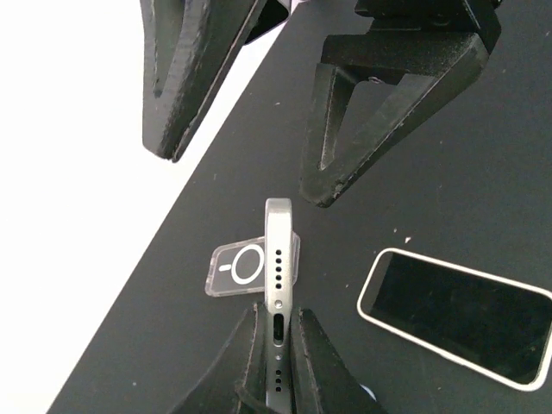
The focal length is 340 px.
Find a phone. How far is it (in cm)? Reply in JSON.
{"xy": [484, 321], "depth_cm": 26.5}
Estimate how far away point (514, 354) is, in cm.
24.4
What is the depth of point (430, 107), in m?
0.117
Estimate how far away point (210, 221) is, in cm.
57.8
